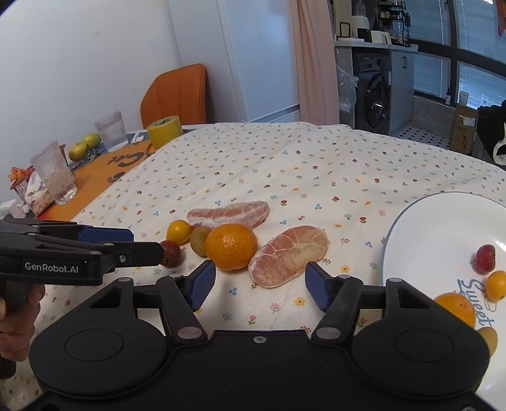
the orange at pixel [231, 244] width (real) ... 4.4 cm.
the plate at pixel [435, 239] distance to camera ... 16.7 cm.
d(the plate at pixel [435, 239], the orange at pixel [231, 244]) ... 18.0 cm.
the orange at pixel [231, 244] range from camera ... 18.6 cm.
